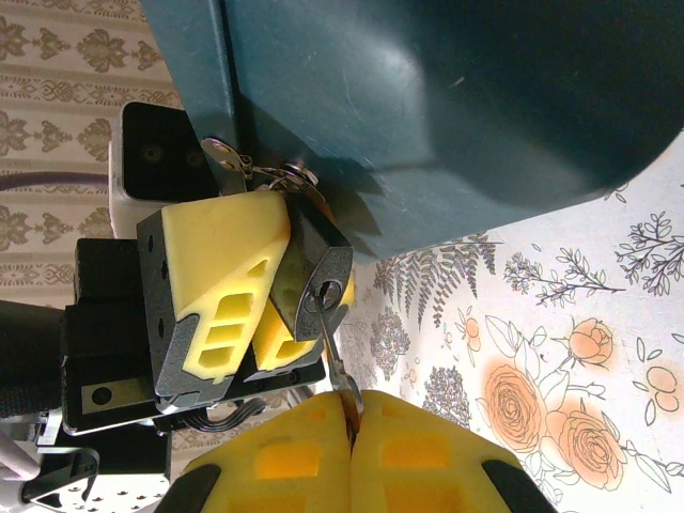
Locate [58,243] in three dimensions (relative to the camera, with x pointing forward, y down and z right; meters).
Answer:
(0.639, -0.020, -0.444)

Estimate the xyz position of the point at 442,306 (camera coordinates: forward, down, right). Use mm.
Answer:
(248, 30, 58)

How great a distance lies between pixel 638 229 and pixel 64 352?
19.4 centimetres

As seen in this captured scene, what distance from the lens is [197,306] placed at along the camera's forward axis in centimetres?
10.7

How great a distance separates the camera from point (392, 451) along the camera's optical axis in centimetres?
7.0

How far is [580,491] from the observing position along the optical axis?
0.156 meters

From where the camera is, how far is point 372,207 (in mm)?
108

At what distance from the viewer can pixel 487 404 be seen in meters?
0.209

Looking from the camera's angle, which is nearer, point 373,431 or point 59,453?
point 373,431

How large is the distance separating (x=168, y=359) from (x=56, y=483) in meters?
0.179

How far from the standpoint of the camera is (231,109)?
0.095 meters

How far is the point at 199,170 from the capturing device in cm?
18.7

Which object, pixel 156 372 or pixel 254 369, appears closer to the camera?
pixel 156 372

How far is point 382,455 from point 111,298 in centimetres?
12.5

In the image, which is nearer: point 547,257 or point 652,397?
point 652,397

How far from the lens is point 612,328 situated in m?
0.143

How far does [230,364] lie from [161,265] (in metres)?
0.038

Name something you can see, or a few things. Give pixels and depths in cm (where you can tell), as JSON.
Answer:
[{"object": "key", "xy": [333, 353]}, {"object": "tiny dark padlock", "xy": [321, 280], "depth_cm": 10.9}, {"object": "blue painted box", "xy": [428, 118]}]
